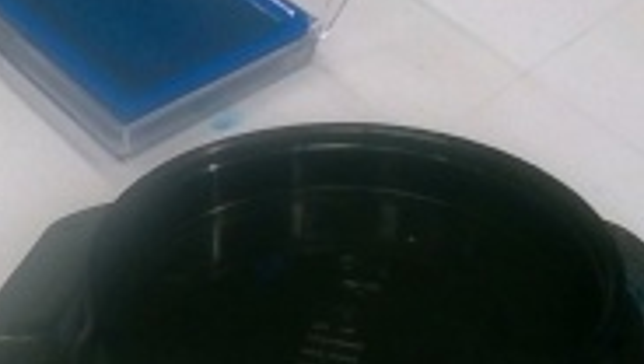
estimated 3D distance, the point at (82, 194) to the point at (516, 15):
20.6 centimetres.
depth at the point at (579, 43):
32.9 centimetres.
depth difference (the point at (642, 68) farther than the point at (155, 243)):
22.6 centimetres.
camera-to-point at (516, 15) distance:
33.1 centimetres.
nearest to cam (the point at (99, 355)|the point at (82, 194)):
The point at (99, 355).
